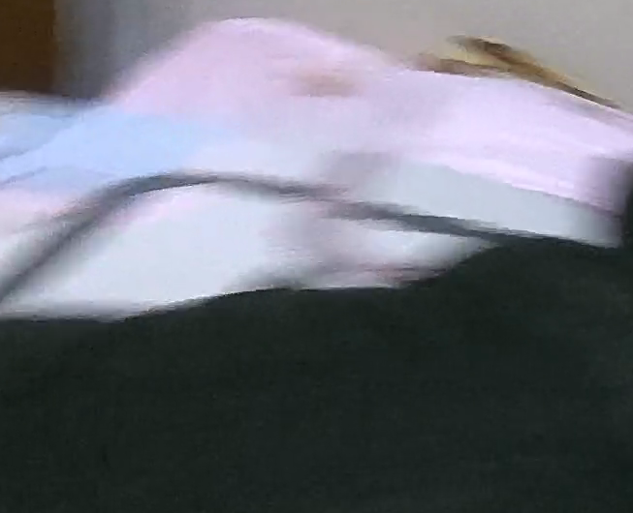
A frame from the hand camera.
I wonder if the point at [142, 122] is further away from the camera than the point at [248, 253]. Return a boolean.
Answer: true
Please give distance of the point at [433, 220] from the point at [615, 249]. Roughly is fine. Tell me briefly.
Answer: Measured in 3D, the distance from the point at [433, 220] to the point at [615, 249] is 11 cm.
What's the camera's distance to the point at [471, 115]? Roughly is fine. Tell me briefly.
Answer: Looking through the camera, the point at [471, 115] is about 70 cm away.
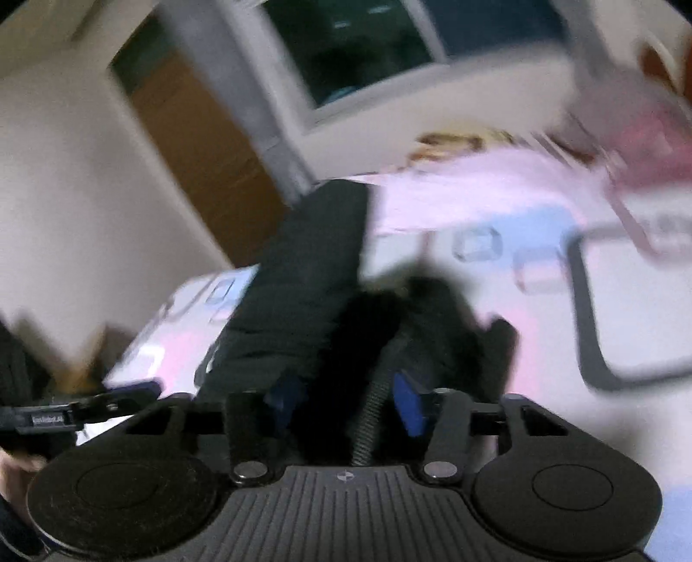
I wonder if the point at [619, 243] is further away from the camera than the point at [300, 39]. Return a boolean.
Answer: false
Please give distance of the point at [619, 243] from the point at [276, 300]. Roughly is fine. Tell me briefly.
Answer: Measured in 3D, the distance from the point at [619, 243] to the point at [276, 300] is 44 cm.
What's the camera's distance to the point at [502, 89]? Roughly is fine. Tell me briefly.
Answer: Looking through the camera, the point at [502, 89] is about 128 cm away.
